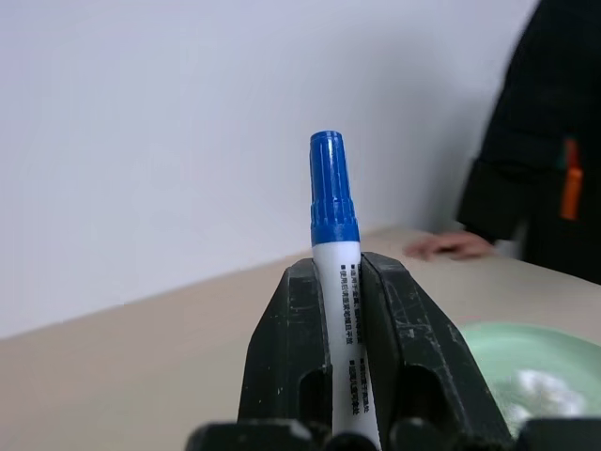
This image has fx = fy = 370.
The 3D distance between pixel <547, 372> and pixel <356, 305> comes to 391 millimeters.
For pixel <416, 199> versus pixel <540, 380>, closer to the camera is pixel <540, 380>.
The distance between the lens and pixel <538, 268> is 676 millimeters.
